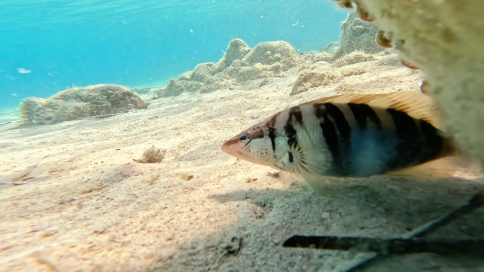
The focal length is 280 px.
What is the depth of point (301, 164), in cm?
17.5
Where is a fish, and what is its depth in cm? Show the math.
Location: (352, 139)
Endpoints: (223, 143), (451, 137)
Apparent size = √((451 - 223)² + (143 - 137)²) = 228 px
Physical size ≈ 14.0 cm
Depth = focal length · physical size / apparent size = 280 · 14.0 / 228 = 17.2 cm
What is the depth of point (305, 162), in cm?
17.3
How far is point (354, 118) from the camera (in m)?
0.17
